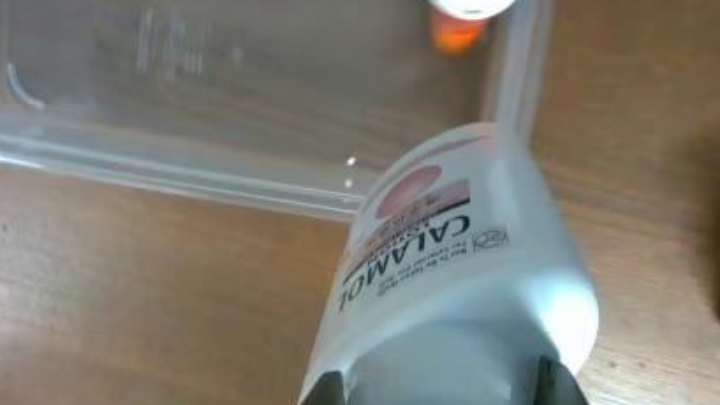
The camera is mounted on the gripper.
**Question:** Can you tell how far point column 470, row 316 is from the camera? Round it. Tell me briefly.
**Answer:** Around 4 in.

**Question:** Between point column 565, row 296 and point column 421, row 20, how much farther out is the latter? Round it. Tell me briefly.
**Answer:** 9 in more distance.

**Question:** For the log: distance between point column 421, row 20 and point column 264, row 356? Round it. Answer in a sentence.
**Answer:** I'd say 9 in.

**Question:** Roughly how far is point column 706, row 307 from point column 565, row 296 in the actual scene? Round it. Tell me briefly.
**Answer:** Close to 12 in.

